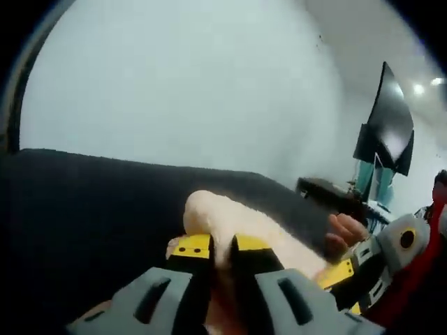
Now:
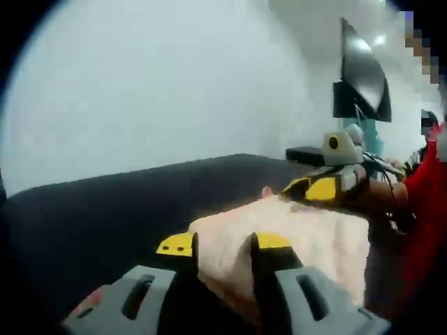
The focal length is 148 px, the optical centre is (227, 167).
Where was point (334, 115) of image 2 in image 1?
[354, 156]
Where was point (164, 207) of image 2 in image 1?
[162, 205]
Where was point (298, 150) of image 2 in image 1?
[310, 181]
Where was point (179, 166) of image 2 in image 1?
[189, 169]
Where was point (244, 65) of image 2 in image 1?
[276, 87]
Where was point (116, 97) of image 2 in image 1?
[147, 90]
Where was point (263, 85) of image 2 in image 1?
[291, 111]
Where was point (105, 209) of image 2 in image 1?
[110, 191]
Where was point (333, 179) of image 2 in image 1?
moved
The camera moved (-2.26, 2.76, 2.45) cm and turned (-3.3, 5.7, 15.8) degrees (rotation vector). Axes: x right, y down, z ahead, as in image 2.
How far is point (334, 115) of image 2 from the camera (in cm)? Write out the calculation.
Match in image 1: (354, 156)
Lens distortion: too large to triangulate
Estimated depth ≈ 105.1 cm
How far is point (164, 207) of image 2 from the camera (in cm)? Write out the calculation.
Match in image 1: (162, 205)
Lens distortion: too large to triangulate
Estimated depth ≈ 23.8 cm
